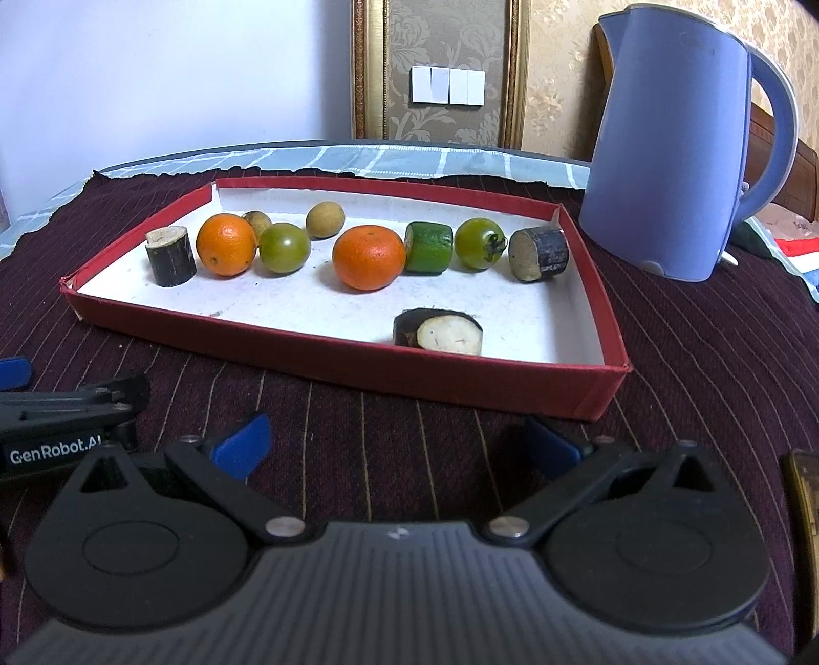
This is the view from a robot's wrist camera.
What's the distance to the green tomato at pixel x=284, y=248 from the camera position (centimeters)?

~22.8 centimeters

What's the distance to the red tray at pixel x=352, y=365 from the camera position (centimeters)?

~15.5 centimeters

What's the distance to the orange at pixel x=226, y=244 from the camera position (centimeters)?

~22.0 centimeters

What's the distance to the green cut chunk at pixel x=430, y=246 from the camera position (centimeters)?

~22.4 centimeters

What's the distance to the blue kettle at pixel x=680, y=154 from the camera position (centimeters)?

~21.1 centimeters

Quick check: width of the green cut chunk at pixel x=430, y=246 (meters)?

~0.028 meters

